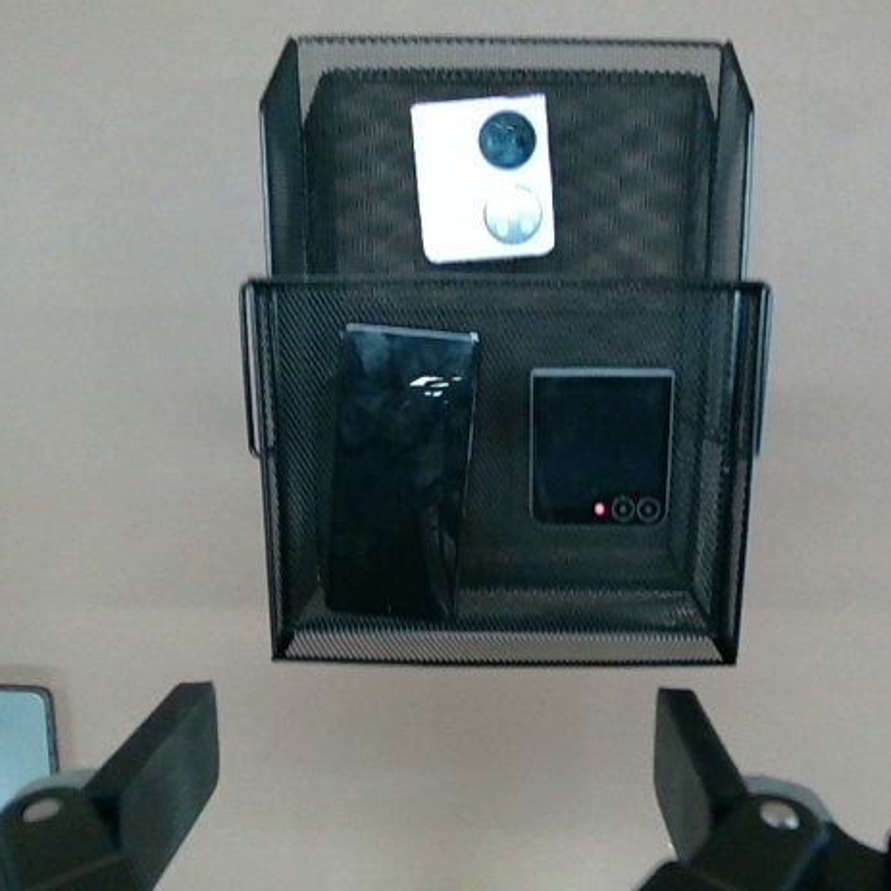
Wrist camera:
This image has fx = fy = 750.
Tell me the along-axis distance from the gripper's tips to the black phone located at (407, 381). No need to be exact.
About 223 mm

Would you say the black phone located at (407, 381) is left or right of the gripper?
Left

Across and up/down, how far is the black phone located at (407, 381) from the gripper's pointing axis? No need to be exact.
Left 30 mm / up 60 mm

